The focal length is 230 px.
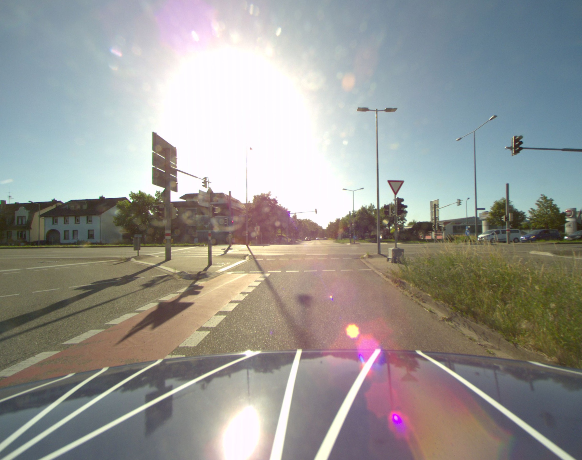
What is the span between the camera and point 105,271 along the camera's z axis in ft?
34.4

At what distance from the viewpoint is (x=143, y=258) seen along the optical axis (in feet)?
46.5

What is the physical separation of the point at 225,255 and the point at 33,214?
62340mm

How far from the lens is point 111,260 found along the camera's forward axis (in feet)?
47.0

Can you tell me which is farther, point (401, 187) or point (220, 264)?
point (220, 264)

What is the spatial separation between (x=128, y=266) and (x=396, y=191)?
1377 centimetres

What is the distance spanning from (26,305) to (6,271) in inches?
322

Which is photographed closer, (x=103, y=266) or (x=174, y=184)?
(x=103, y=266)

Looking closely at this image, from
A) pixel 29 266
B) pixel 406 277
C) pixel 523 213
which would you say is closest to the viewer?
pixel 406 277

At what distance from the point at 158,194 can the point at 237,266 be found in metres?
44.6

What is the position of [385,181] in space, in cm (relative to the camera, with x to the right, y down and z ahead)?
(450, -229, 1079)

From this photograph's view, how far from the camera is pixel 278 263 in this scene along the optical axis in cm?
1196

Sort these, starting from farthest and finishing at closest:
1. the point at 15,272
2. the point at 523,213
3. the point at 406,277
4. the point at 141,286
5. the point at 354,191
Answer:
the point at 523,213
the point at 354,191
the point at 15,272
the point at 141,286
the point at 406,277

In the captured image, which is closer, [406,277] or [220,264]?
[406,277]

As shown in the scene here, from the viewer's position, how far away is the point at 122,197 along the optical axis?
52556 millimetres

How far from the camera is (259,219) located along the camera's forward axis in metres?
55.8

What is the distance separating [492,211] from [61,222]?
287 feet

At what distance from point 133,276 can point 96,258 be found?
952 centimetres

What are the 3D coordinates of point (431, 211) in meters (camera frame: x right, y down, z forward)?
(23.17, -3.08, 37.09)

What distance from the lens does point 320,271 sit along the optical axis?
9.66 metres

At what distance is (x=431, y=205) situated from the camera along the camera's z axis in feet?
122

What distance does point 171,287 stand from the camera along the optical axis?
7.30 m

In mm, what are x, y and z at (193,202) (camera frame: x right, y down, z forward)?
(-21265, -6094, 52094)
